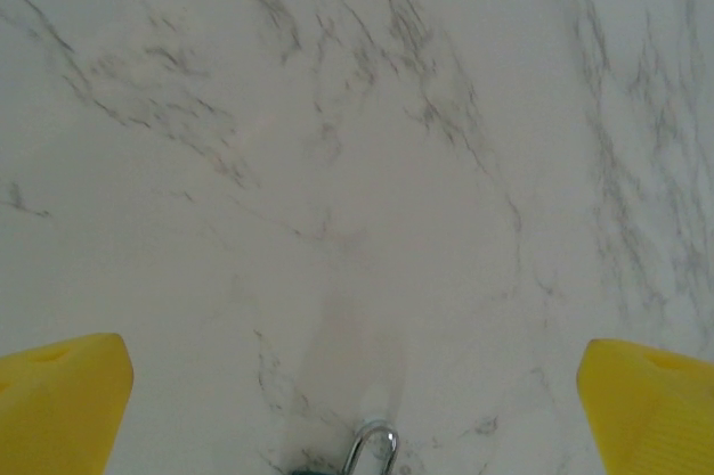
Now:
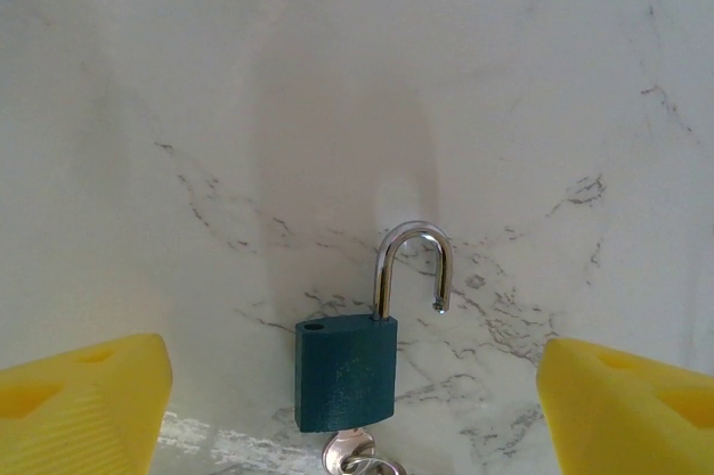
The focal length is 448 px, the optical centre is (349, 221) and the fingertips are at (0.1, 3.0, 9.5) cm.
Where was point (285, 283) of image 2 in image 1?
[293, 440]
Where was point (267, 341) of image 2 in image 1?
out of view
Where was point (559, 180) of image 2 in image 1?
[471, 414]
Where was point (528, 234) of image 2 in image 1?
[445, 446]
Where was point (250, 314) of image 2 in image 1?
[264, 456]
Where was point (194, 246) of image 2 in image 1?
[250, 401]
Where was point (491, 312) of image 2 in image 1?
out of view
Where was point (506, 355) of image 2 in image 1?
out of view
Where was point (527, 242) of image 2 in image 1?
[443, 451]
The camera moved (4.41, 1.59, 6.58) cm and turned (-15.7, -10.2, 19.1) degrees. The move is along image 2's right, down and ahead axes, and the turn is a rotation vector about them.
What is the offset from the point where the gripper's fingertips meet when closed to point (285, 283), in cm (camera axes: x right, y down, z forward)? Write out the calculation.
In image 1: (293, 440)
Lens distortion: small
Corrected for the turn = (293, 440) rotated by (15.7, 10.2, -19.1) degrees = (423, 298)
Disparity in x = 423 − 285 = 138 px
Pixels from centre = 423 − 349 = 74 px
Depth = (focal length × move right − pixels from centre × move ahead) / disparity = (448 × 4.41 − 74 × 6.58) / 138 = (1975.68 − 486.92) / 138 = 1488.76 / 138 = 10.8 cm
Right of the camera = (x − centre x) × depth / focal length = (285 − 349) × 10.8 / 448 = -1.5 cm
Down from the camera = (y − centre y) × depth / focal length = (283 − 221) × 10.8 / 448 = 1.5 cm
From the fingertips = (right, down, depth) − fingertips = (-1.5, 1.5, 10.8) − (0.1, 3.0, 9.5) = (-1.6, -1.5, 1.3) cm
If I closed now, would that point be between the fingertips? no
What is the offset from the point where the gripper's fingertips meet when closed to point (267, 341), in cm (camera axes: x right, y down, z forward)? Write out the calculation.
In image 1: out of view, so can't triangulate
Depth by eye ≈ 10.8 cm
Right of the camera = (x − centre x) × depth / focal length = (267 − 349) × 10.8 / 448 = -2.0 cm
Down from the camera = (y − centre y) × depth / focal length = (341 − 221) × 10.8 / 448 = 2.9 cm
From the fingertips = (right, down, depth) − fingertips = (-2.0, 2.9, 10.8) − (0.1, 3.0, 9.5) = (-2.1, -0.1, 1.3) cm
If I closed now, would that point be between the fingertips? maybe
